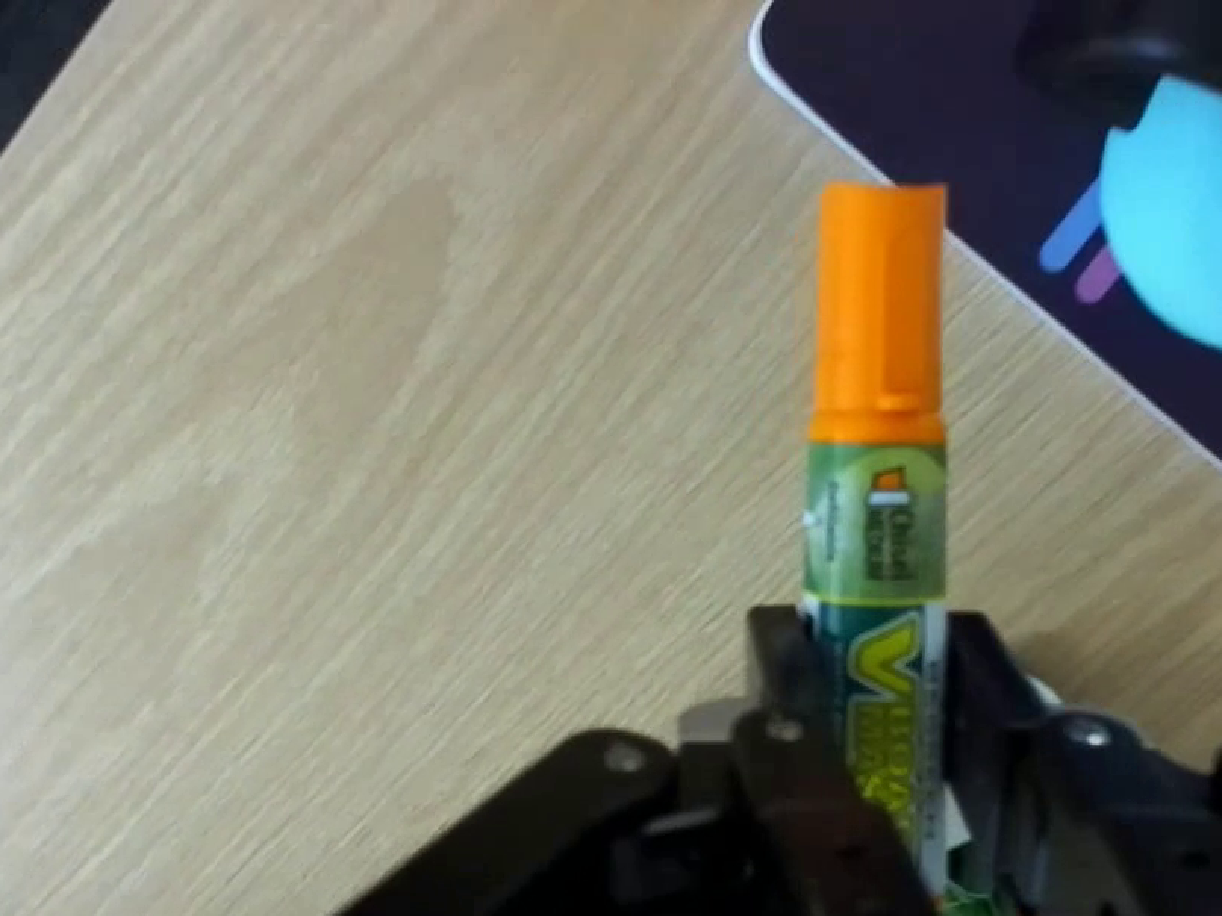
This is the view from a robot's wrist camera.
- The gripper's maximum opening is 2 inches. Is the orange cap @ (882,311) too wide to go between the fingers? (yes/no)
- no
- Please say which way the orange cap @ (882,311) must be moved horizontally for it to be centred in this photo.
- left
